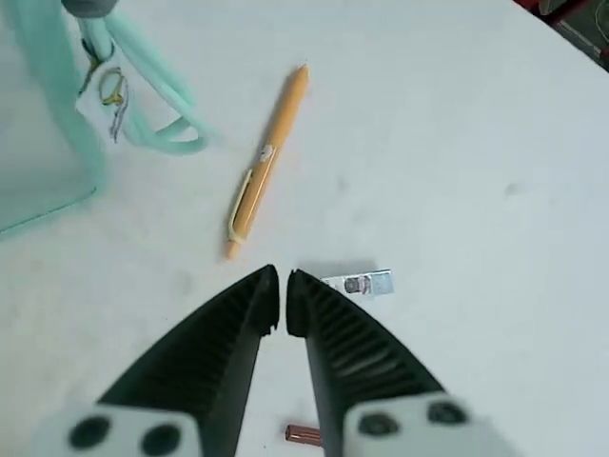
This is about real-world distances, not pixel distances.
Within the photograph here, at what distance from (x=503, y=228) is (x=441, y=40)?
0.16 metres

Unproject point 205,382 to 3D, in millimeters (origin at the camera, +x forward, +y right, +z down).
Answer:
(90, -23, 32)

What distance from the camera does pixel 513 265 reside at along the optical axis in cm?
32.9

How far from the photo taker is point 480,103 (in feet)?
1.14

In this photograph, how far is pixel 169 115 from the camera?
0.27 m

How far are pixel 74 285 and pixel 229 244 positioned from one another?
0.09 m

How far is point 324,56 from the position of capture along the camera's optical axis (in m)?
0.31

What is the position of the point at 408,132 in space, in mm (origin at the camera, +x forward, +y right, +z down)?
(321, 70, -72)

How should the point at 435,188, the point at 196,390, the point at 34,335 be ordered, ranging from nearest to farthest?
the point at 196,390 < the point at 34,335 < the point at 435,188

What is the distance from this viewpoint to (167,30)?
0.904 ft

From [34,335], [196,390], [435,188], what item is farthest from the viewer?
[435,188]

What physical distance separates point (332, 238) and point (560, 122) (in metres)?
0.24

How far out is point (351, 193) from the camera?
0.30 metres

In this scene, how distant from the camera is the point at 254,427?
253 mm

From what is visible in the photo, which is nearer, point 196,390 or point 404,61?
point 196,390

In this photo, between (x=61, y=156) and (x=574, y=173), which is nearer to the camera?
(x=61, y=156)

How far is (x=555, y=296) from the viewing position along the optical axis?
0.34 meters

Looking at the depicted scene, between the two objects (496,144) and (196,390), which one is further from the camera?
(496,144)

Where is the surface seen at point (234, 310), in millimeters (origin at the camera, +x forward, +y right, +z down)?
(116, -22, 22)

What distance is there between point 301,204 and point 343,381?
19.9 centimetres

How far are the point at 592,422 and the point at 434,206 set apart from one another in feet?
0.68

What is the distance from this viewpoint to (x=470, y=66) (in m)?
0.35

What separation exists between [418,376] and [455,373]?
0.751 feet
